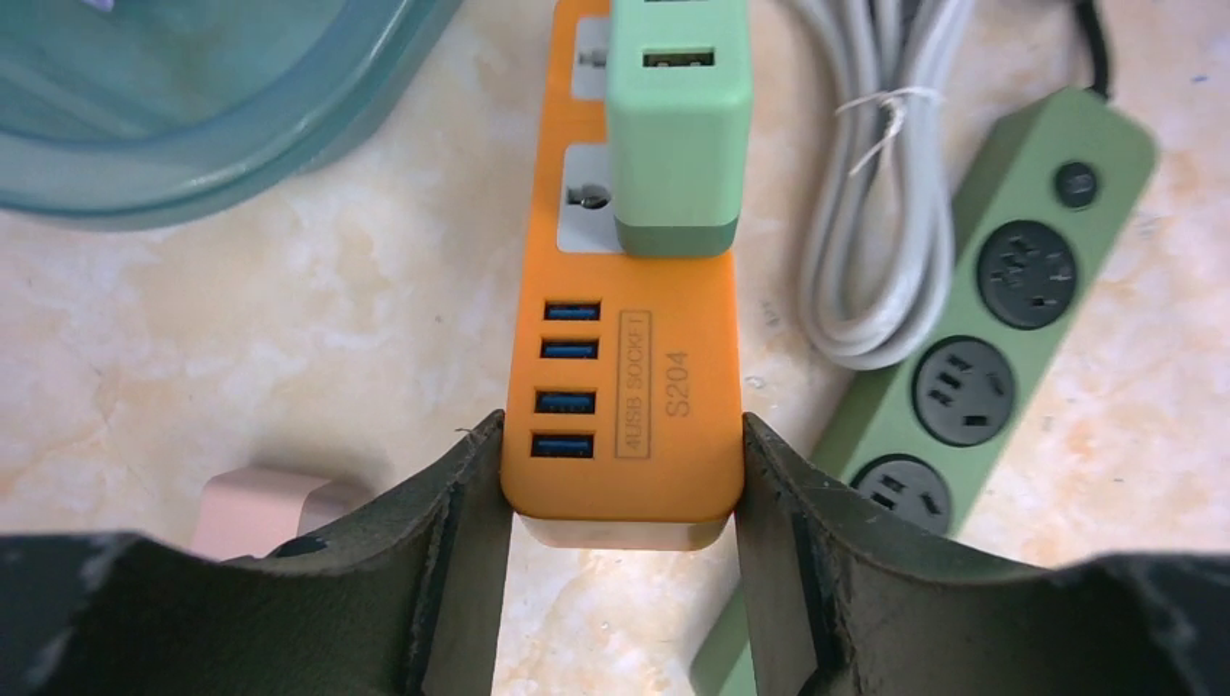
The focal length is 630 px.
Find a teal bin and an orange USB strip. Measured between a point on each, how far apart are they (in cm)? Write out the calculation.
Teal bin: at (177, 100), depth ≈ 21.2 cm
Orange USB strip: at (621, 471), depth ≈ 12.2 cm
Gap in the image plane ≈ 18.7 cm
Depth gap = 21.2 − 12.2 = 9.0 cm
Total distance = √(gap in the image plane² + depth gap²) = √(18.7² + 9.0²) = 20.8 cm
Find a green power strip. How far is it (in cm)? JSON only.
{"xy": [920, 428], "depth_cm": 20.2}
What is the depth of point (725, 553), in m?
0.226
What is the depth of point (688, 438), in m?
0.124
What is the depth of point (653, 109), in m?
0.104
